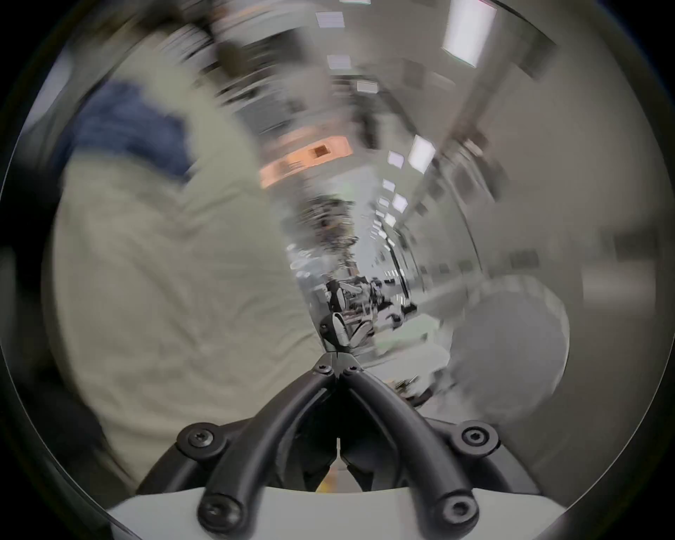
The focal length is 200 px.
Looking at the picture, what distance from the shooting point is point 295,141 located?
6735 millimetres

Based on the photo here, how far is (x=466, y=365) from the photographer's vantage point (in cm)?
104.4

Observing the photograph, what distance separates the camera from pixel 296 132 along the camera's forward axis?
660.0cm

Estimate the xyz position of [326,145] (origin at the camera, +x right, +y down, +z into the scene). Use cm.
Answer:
(-44.2, -488.0, 682.0)

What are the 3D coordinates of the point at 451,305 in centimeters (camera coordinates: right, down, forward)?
(376.2, 116.2, 587.4)

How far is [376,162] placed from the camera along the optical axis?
6851mm

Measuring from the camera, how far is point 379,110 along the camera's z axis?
6.068 meters

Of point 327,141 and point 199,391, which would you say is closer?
point 199,391

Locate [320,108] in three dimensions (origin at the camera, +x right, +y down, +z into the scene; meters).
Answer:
(-0.684, -6.420, 6.187)

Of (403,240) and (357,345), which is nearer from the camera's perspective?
(357,345)

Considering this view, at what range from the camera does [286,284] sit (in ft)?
3.323

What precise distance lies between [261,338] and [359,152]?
7939 millimetres

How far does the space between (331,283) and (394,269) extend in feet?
14.615

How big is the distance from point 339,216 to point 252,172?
6.057 metres

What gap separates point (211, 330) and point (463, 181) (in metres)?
4.076

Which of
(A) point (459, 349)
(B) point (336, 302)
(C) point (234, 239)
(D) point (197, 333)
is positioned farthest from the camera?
(B) point (336, 302)

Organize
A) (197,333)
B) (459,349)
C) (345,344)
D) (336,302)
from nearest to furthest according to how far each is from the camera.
(197,333) → (459,349) → (345,344) → (336,302)

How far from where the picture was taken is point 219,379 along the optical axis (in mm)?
356

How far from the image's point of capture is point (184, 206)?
398 millimetres

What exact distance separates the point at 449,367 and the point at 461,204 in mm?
3386

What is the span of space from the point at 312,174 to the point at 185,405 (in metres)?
7.964

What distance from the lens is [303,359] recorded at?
0.902 meters

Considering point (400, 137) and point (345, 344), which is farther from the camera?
point (400, 137)
